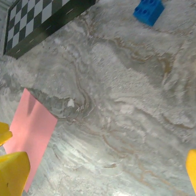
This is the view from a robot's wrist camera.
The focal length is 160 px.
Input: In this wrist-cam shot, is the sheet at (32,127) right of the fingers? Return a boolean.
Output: False
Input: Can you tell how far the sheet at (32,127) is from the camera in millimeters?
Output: The sheet at (32,127) lies at roughly 407 millimetres from the camera.
